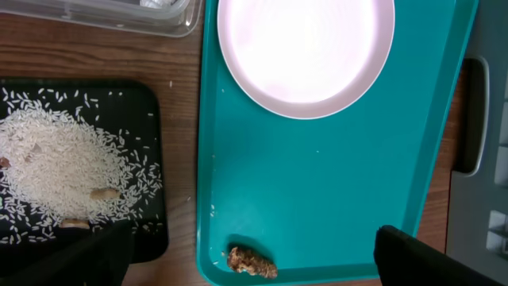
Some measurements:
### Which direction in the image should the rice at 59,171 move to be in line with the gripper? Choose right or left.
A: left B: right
B: right

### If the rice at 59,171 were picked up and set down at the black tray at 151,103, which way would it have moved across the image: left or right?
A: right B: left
A: right

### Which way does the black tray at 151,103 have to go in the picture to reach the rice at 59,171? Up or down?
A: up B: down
B: down

